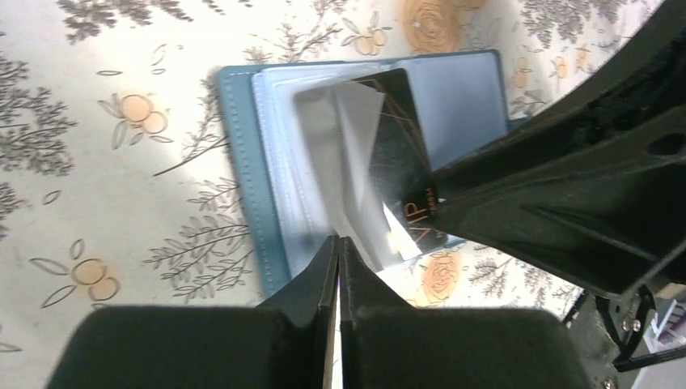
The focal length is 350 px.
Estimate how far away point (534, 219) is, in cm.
13.8
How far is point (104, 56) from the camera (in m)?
0.121
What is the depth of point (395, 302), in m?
0.079
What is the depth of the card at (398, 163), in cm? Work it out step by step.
True span ≈ 8.3 cm
Edges: (376, 73), (420, 250)
Apparent span = √((420 − 376)² + (250 − 73)²) = 182 px
Depth = focal length × true span ÷ apparent span = 350 × 8.3 ÷ 182 = 16.0 cm
